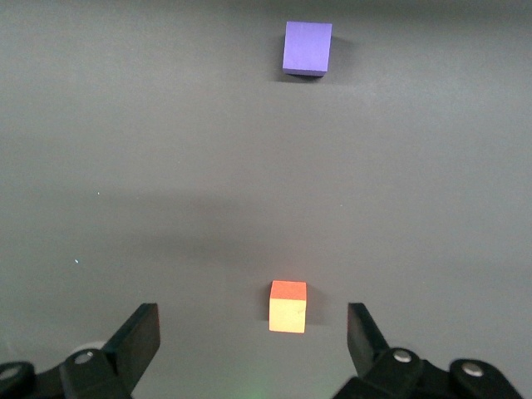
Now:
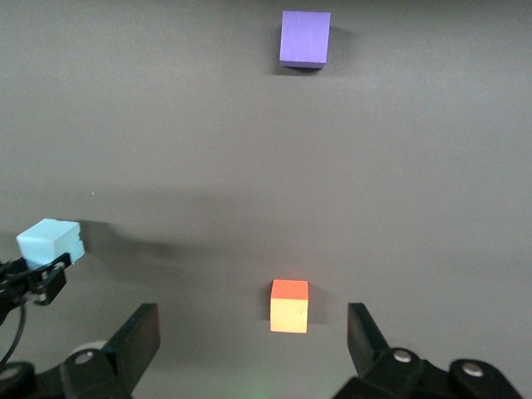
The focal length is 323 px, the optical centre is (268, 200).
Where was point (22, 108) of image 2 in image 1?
[32, 109]
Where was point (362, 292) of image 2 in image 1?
[360, 293]
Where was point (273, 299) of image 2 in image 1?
[272, 300]
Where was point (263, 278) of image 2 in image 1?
[262, 279]
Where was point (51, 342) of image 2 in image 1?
[53, 339]
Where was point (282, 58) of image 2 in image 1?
[285, 66]
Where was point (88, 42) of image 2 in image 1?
[98, 47]
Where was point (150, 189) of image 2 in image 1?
[154, 190]
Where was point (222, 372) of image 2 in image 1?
[220, 372]
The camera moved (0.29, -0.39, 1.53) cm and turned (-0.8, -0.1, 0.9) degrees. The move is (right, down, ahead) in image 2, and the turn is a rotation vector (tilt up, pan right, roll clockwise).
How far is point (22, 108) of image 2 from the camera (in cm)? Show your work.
Match in image 1: (32, 109)
Lens distortion: small
Corrected for the turn = (32, 109) rotated by (0.8, 0.1, -0.9) degrees = (30, 108)
Shift in x = 30 - 22 = 8 px, too small to triangulate
Depth ~ 53.4 cm
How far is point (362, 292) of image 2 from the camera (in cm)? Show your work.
Match in image 1: (360, 293)
Lens distortion: small
Corrected for the turn = (360, 293) rotated by (0.8, 0.1, -0.9) degrees = (362, 287)
Shift in y = 287 - 292 = -5 px, too small to triangulate
Depth ~ 56.2 cm
